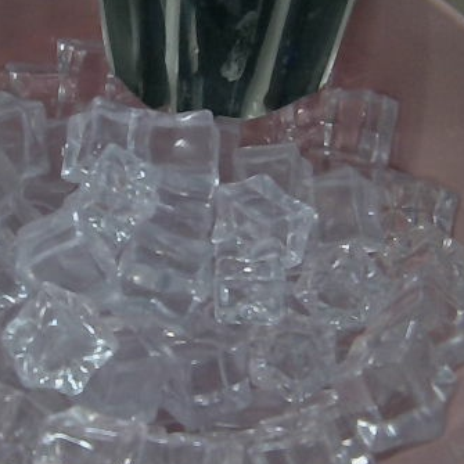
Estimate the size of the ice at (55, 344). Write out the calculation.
Physical span ≈ 2.7 cm
Edges: (23, 383), (89, 304)
Apparent span = √((89 - 23)² + (383 - 304)²) = 103 px
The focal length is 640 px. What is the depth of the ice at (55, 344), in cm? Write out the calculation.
Distance from the camera = focal length · physical span / apparent span = 640 · 2.7 / 103 = 16.8 cm
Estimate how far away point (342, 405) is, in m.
0.17
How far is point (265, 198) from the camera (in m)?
0.20
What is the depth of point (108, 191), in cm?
18.8
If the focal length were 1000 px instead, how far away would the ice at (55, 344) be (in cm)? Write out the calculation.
Distance from the camera = focal length · physical span / apparent span = 1000 · 2.7 / 103 = 26.2 cm
